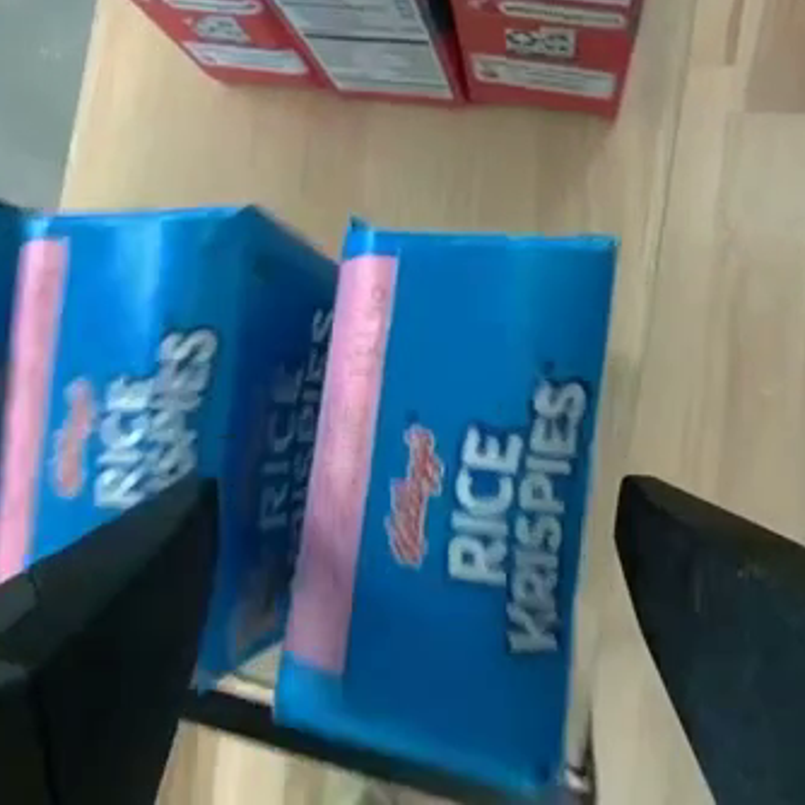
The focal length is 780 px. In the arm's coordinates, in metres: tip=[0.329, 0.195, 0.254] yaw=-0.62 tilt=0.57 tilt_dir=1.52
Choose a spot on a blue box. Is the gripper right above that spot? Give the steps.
Blue box: pixel (172, 302)
Spot straight below the gripper: (429, 513)
Gap right in the picture ≈ -0.036 m
Gap up in the picture ≈ 0.031 m
Picture right, in the arm's axes = (cos(yaw), sin(yaw)) = (cos(-0.62), sin(-0.62)) = (0.814, -0.581)
Picture up, in the arm's axes = (-sin(yaw), cos(yaw)) = (0.581, 0.814)
Move = gap right × picture right + gap up × picture up = -0.036 × (0.814, -0.581) + 0.031 × (0.581, 0.814) = (-0.011, 0.046) m
Target = tip + move = (0.329, 0.195) + (-0.011, 0.046) = (0.318, 0.241) m
Distance to move = √((-0.011)² + 0.046²) = 0.047 m
Lined up (within 0.02 m)? 0.047 ≥ 0.02, so no
